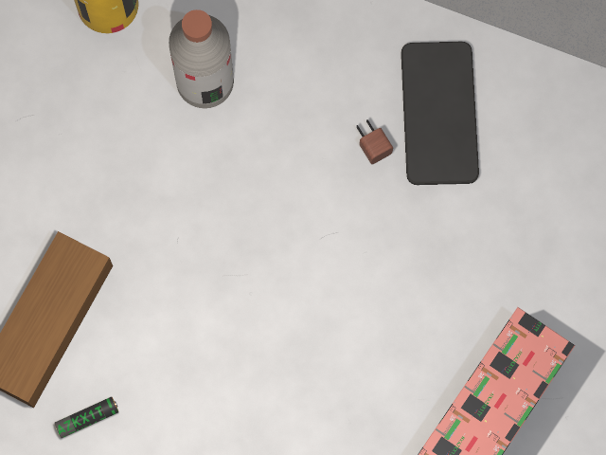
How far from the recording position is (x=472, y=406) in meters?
1.71

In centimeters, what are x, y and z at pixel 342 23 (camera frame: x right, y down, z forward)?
(4.3, -22.6, 189.4)

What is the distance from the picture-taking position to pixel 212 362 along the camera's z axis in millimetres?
1797

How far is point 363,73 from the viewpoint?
6.165ft

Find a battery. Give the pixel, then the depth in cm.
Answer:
[86, 417], 176.3 cm

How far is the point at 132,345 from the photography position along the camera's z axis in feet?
5.91

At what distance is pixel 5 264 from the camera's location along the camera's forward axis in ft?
5.98

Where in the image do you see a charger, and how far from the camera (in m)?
(375,144), 1.831 m

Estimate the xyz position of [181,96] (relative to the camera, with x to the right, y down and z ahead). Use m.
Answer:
(-0.133, -0.143, 1.869)

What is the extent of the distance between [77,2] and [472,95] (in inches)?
17.22

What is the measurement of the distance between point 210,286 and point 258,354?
8.9cm

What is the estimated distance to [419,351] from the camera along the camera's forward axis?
1801mm

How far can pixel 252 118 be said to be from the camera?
1.86 m

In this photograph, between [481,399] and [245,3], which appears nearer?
[481,399]

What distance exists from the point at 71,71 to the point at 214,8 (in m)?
0.17

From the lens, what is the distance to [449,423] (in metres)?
1.71

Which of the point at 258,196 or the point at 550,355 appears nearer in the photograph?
the point at 550,355

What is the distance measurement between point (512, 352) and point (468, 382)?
55mm
